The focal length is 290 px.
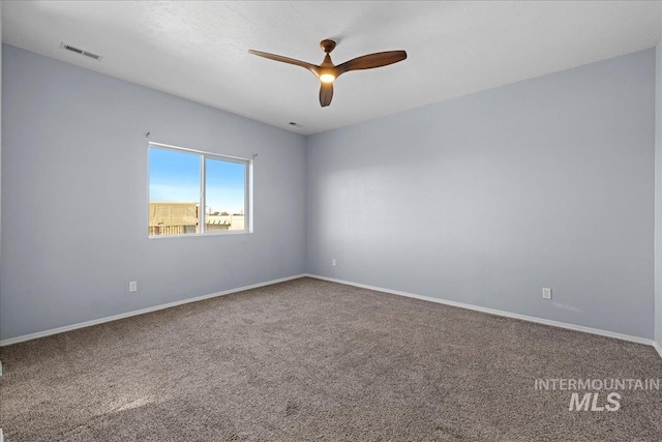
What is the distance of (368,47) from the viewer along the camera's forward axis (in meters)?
2.69

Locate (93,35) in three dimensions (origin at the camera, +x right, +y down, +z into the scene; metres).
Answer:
(-2.07, -1.61, 2.55)

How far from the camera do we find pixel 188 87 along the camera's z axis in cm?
359

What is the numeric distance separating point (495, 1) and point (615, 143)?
76.5 inches

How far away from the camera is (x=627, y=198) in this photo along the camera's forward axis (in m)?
2.82

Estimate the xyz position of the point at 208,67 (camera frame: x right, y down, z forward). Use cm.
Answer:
(-129, -162, 309)

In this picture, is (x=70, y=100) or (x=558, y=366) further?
(x=70, y=100)

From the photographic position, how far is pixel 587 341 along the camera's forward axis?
276cm

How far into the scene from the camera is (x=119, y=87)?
3.35 metres

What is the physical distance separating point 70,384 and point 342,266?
3.74m

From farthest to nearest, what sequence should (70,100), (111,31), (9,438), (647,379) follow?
(70,100)
(111,31)
(647,379)
(9,438)

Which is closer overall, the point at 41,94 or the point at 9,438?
the point at 9,438

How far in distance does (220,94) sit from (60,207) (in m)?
2.16

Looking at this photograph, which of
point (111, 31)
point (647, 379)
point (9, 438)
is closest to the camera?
point (9, 438)

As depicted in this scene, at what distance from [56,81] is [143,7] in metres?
1.56

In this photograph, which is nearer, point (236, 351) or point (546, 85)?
point (236, 351)

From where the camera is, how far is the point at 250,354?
98.5 inches

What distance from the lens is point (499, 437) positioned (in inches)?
60.8

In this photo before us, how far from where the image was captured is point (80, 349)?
101 inches

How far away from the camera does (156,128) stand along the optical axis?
368cm

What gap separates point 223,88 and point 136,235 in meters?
2.07

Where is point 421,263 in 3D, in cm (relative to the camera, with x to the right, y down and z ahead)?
(130, 61, 421)

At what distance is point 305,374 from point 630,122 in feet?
12.3
